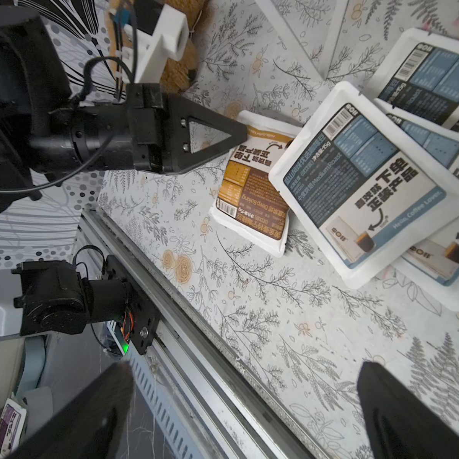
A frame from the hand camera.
Query: Figure out the distance from the fingertips to the white pouch at (369, 196). Tell me briefly.
Result: approx 149 mm
Query: Figure out the distance from the fingertips to the brown plush bear. Tell me briefly.
Result: approx 397 mm
